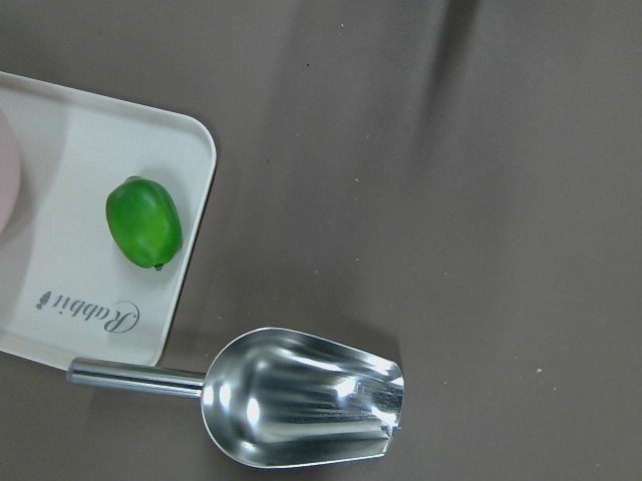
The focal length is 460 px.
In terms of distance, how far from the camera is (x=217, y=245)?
14.78 inches

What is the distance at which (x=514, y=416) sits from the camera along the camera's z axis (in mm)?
349

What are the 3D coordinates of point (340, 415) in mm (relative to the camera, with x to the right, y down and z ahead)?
(14, 131, 345)

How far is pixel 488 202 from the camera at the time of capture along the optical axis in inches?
14.28

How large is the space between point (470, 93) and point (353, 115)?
0.10 m

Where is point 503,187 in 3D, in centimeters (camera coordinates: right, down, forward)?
(14.1, -4.0, 36.3)

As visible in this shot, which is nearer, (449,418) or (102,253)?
(449,418)

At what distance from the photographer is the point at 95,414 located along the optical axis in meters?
0.37

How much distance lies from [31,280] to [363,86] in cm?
31.7

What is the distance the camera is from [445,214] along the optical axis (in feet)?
1.20

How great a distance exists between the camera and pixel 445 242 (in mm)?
363

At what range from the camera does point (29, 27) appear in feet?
1.32

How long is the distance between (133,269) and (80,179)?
0.09 m

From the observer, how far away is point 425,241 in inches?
14.33

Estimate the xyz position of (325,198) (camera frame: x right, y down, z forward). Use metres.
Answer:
(0.003, -0.032, 0.372)

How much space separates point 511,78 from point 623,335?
0.707ft

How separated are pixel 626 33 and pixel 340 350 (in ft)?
1.10

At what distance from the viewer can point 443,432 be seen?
0.35m

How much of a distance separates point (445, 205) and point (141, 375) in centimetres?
25.6
